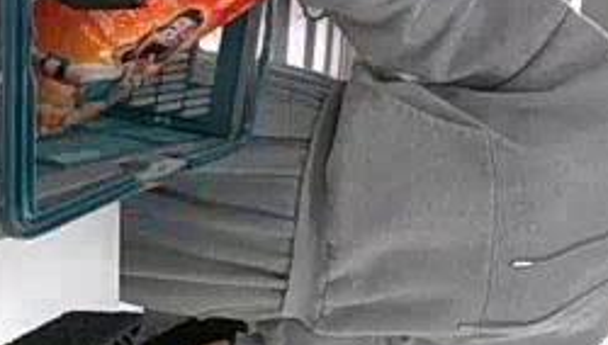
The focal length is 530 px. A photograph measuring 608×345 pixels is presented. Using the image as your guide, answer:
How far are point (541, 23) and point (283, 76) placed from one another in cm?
35.3

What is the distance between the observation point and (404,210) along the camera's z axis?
66.3cm

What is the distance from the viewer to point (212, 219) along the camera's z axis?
0.731 metres

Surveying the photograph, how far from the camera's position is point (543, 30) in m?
0.641

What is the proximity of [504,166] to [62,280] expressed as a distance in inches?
20.01

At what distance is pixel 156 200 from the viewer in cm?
76.1

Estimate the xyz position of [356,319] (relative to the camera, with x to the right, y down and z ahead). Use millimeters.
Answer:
(72, 198, 712)

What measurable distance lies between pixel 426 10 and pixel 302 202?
0.290 m

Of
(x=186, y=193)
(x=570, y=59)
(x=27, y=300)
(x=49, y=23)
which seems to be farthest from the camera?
(x=186, y=193)

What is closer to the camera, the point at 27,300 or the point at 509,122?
the point at 27,300

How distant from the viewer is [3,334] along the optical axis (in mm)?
450

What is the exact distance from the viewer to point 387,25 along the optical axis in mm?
619

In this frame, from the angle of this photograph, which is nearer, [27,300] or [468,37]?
[27,300]

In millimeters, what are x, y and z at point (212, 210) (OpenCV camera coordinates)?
(-123, 51, 737)

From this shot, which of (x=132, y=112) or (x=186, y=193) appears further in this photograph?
(x=186, y=193)

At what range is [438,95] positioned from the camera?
69.7 cm

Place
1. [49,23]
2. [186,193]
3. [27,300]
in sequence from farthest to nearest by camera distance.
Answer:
1. [186,193]
2. [27,300]
3. [49,23]

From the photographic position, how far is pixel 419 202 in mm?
660

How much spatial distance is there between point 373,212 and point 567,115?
0.279m

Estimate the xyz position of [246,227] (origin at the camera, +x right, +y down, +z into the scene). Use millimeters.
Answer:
(-75, 74, 722)

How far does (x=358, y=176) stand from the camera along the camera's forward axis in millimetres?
674

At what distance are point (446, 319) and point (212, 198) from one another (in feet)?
1.158

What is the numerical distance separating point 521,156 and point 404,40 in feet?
0.680
